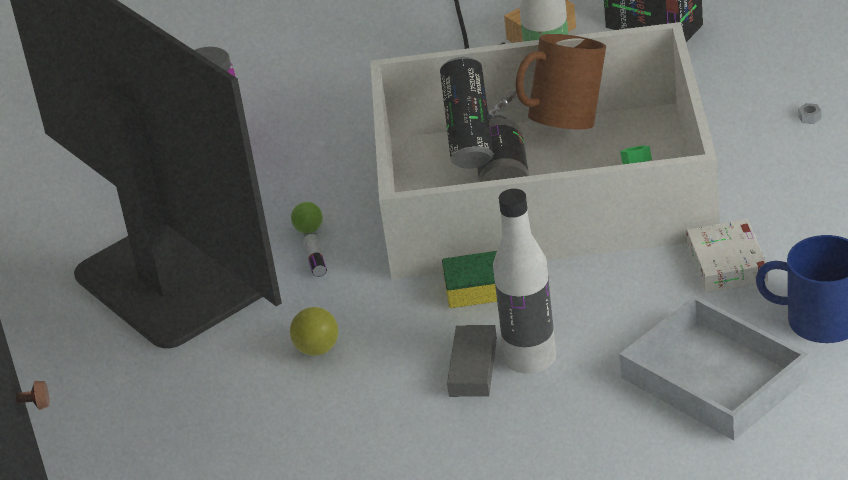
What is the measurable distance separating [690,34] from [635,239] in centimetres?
45.9

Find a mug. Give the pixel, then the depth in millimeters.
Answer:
(563, 82), 2835 millimeters

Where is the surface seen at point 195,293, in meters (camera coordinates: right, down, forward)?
(-0.277, 0.065, 2.756)

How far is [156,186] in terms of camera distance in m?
2.67

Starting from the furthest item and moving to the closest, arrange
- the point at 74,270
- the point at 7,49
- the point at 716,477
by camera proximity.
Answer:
the point at 7,49
the point at 74,270
the point at 716,477

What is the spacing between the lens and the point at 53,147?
3054mm

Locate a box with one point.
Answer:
(472,361)

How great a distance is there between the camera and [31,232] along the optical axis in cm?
290.9

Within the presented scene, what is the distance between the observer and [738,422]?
8.059 feet

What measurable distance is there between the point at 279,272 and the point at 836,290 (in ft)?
2.26

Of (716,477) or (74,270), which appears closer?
(716,477)

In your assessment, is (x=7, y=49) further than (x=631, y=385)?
Yes

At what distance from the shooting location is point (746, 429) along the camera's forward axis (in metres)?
2.48

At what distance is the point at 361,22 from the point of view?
3.21 meters

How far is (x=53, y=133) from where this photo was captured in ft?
9.41

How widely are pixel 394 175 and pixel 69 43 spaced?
469 mm

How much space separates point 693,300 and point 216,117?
0.59 m

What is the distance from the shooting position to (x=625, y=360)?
8.338ft

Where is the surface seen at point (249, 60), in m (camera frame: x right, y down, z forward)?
(-0.243, -0.250, 3.168)
